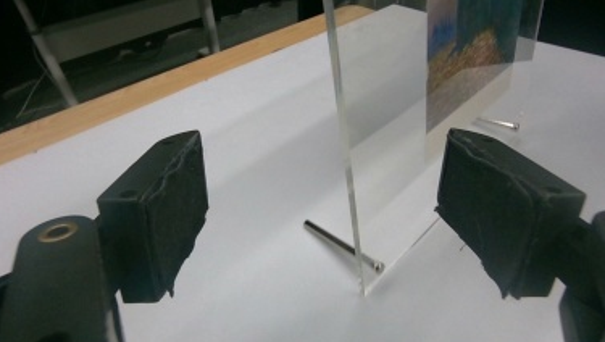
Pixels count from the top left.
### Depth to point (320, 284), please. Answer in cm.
23

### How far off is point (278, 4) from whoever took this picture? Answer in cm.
265

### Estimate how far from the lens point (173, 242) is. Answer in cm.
8

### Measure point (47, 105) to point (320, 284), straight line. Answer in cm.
193

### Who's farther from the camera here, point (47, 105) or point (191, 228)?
point (47, 105)

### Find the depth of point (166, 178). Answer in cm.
8

